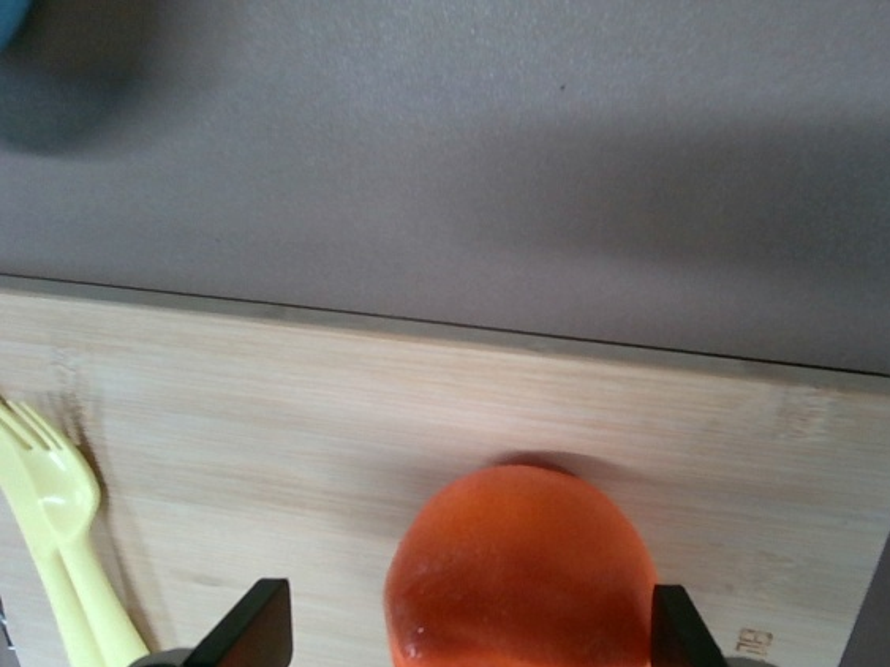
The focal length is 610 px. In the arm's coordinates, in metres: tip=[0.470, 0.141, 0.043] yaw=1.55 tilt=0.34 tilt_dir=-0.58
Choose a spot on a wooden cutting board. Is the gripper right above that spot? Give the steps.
Wooden cutting board: at (476, 429)
Where the gripper would land: (472, 617)
Offset right in the image ~ -0.006 m
Offset up in the image ~ 0.039 m
Image right, in the arm's axes = (cos(yaw), sin(yaw)) = (cos(1.55), sin(1.55)) = (0.021, 1.000)
Image up, in the arm's axes = (-sin(yaw), cos(yaw)) = (-1.000, 0.021)
Move = offset right * image right + offset up * image up = -0.006 * (0.021, 1.000) + 0.039 * (-1.000, 0.021) = (-0.039, -0.005) m
Goal = tip + move = (0.470, 0.141) + (-0.039, -0.005) = (0.431, 0.136) m
Distance to move = sqrt((-0.039)**2 + (-0.005)**2) = 0.039 m
Lined up (within 0.02 m)? 0.039 >= 0.02, so no
